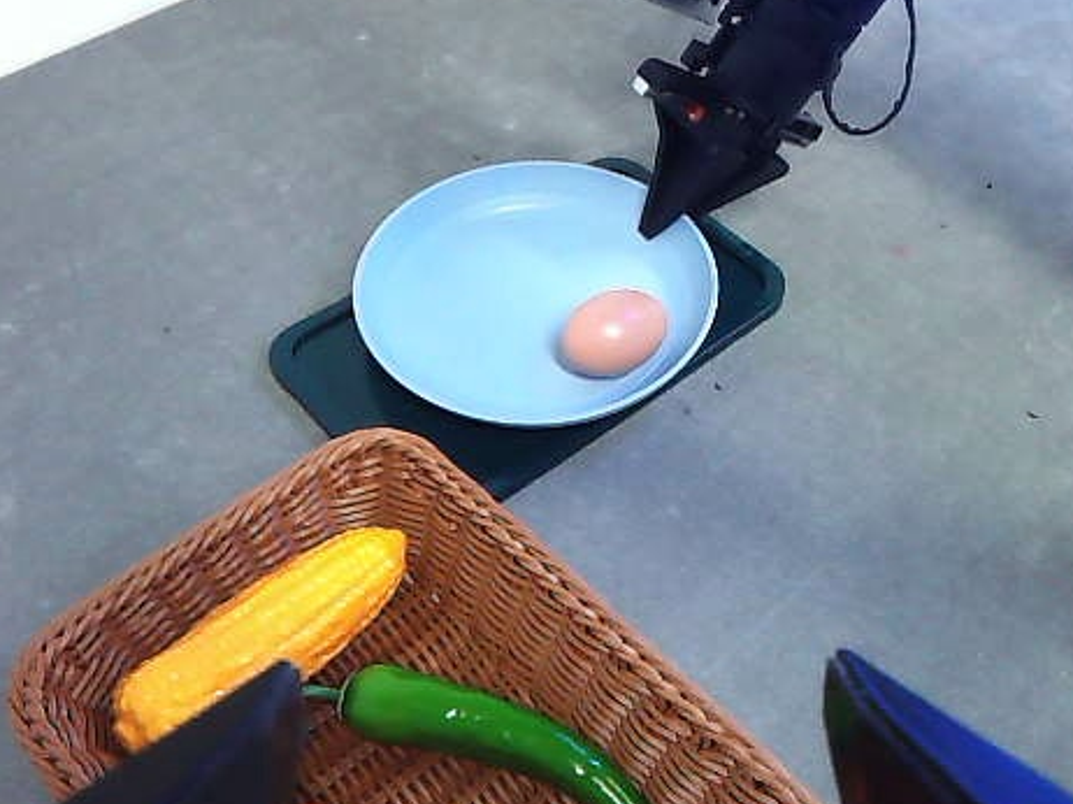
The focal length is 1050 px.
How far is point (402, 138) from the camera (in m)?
0.712
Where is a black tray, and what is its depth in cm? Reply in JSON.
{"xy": [330, 370], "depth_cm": 58.3}
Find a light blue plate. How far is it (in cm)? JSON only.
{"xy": [470, 280], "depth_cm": 62.3}
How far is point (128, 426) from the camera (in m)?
0.561
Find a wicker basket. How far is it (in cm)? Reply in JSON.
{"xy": [391, 451], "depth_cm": 47.9}
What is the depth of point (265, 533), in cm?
46.4
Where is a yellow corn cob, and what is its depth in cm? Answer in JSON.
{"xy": [261, 626], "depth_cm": 42.7}
